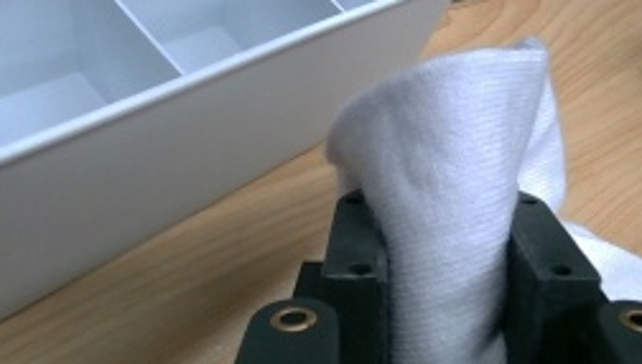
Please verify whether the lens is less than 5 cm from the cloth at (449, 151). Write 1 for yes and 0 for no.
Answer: 0
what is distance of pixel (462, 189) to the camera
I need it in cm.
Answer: 8.5
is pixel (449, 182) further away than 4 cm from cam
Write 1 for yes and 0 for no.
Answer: 1
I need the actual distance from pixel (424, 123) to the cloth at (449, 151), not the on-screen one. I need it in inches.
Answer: 0.2
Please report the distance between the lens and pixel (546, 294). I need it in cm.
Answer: 7.2
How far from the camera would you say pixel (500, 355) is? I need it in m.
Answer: 0.088
